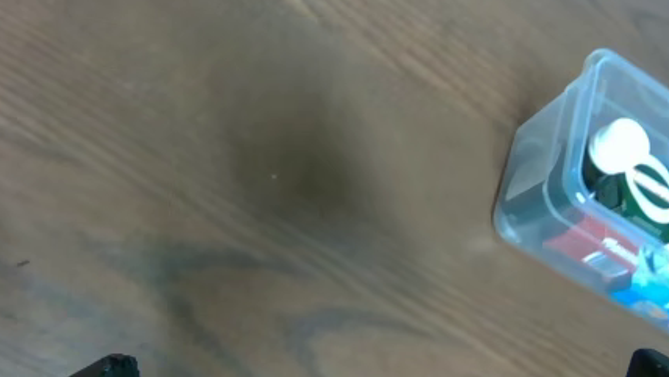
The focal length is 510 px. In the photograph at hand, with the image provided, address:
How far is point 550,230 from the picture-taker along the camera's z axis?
1.110ft

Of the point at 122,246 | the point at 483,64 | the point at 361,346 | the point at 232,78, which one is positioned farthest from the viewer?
the point at 483,64

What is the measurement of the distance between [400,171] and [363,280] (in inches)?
3.48

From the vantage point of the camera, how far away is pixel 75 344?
0.893 ft

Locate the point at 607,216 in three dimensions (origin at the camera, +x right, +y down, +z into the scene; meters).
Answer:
(0.166, 0.017, 0.297)

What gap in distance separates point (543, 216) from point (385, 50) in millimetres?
180

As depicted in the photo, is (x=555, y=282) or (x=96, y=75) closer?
(x=96, y=75)

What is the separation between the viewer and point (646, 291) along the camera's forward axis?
36.3 centimetres

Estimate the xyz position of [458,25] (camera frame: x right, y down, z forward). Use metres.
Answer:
(0.111, -0.144, 0.445)

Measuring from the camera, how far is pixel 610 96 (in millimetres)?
367

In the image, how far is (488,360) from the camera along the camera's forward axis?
0.34 meters

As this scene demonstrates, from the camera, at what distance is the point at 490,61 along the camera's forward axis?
0.44 metres

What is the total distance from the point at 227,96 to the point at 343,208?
109 mm

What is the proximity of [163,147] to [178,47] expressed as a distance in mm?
74

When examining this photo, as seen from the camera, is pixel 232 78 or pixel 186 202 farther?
pixel 232 78

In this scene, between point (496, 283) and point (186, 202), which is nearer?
point (186, 202)

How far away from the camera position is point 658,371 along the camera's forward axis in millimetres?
80

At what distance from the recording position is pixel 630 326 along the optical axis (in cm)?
39.7

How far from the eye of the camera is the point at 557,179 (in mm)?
309

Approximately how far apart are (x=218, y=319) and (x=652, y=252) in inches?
10.76

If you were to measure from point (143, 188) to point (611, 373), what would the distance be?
0.36m

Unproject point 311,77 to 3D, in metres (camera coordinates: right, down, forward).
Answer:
(-0.016, -0.081, 0.376)

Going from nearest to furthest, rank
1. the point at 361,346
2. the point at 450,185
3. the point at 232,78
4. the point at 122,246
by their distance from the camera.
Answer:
the point at 122,246
the point at 361,346
the point at 232,78
the point at 450,185
